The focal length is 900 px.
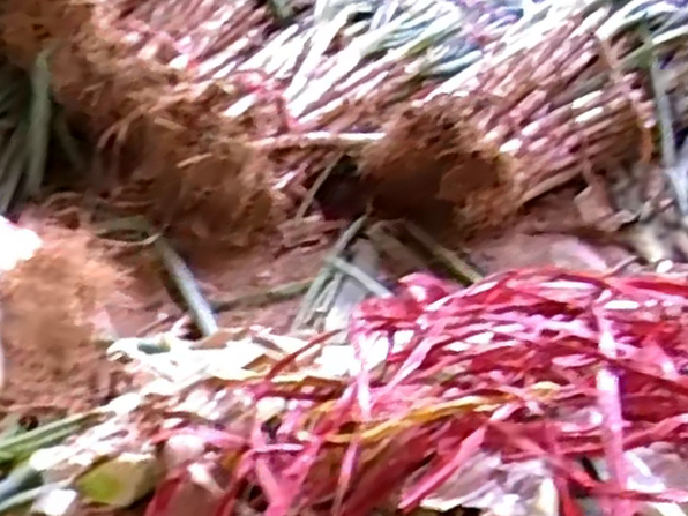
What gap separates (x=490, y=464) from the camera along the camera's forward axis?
0.622 meters

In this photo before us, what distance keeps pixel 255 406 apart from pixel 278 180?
52.8 cm

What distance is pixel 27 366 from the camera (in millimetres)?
939

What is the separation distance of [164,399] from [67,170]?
0.618 metres

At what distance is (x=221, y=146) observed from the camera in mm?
1149

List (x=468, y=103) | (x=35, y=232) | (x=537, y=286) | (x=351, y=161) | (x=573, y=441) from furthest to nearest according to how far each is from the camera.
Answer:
1. (x=351, y=161)
2. (x=468, y=103)
3. (x=35, y=232)
4. (x=537, y=286)
5. (x=573, y=441)

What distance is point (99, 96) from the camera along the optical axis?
1.252 meters

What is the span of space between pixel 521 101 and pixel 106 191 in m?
0.597

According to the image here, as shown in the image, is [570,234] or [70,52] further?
[70,52]

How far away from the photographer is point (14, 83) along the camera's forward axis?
1271 mm

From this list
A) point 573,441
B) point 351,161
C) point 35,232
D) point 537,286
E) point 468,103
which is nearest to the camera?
point 573,441

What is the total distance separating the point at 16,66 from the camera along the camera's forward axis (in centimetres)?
130.9

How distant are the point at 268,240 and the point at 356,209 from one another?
0.408 ft

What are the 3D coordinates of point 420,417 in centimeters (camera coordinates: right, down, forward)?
(5.2, 10.7, 60.4)

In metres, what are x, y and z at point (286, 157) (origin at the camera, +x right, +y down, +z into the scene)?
(-0.076, -0.134, 1.196)

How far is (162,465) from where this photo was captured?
27.34 inches

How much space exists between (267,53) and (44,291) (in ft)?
1.656

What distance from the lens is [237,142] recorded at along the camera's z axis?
1.155 m

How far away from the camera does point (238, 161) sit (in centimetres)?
116.1

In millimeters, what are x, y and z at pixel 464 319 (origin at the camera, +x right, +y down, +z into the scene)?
(101, 51, 750)

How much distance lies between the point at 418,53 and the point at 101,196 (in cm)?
50.1

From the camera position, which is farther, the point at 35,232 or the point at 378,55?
the point at 378,55
